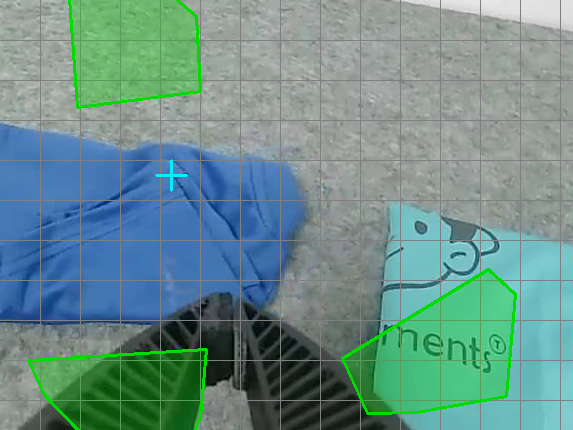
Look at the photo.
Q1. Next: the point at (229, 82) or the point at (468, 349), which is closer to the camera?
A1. Pretty sure it's the point at (468, 349).

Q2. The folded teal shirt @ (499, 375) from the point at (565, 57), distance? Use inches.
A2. Estimated: 14.5 in.

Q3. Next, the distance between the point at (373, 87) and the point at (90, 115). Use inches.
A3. About 8.8 in apart.

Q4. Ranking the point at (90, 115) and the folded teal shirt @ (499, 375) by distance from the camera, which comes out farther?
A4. The point at (90, 115) is the more distant one.

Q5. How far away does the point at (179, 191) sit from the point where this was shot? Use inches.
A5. Roughly 13.6 in.

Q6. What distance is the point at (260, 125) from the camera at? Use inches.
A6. About 16.5 in.

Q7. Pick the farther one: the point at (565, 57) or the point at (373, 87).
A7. The point at (565, 57).

